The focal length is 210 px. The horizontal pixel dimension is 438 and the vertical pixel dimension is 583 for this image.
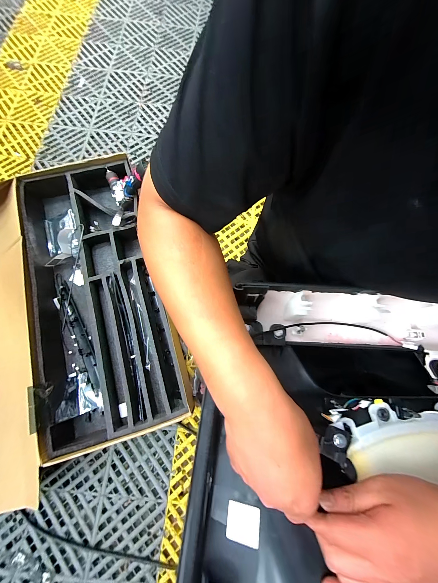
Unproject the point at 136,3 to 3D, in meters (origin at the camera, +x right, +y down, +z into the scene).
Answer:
(-0.499, -1.735, 1.249)

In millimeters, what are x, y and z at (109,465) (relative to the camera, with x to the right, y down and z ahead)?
(-351, 559, 667)

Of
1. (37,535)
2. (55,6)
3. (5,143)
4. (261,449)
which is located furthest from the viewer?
(55,6)

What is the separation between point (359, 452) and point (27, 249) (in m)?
1.005

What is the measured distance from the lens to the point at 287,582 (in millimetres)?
228

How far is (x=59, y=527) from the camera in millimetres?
621

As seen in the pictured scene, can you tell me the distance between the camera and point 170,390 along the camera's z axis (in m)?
0.647

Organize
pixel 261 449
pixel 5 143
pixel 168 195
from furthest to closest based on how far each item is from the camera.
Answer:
pixel 5 143 → pixel 168 195 → pixel 261 449

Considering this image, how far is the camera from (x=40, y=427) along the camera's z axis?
568mm

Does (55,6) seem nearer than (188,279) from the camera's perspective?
No

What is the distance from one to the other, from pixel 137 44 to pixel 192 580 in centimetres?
195.1

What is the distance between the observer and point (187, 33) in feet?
3.912

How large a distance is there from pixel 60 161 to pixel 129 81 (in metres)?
0.578

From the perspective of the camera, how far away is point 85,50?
1141 millimetres

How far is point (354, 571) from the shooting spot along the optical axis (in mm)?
187

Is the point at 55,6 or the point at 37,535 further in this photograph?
the point at 55,6

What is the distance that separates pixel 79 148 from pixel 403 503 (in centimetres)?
142.9

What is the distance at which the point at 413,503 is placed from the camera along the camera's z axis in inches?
7.25

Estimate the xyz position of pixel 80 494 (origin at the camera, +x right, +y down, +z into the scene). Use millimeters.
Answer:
(-430, 630, 644)

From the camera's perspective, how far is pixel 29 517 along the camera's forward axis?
623 mm

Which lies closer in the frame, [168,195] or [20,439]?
[168,195]

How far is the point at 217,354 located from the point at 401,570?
0.734 feet

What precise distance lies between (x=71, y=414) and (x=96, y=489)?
0.805 feet
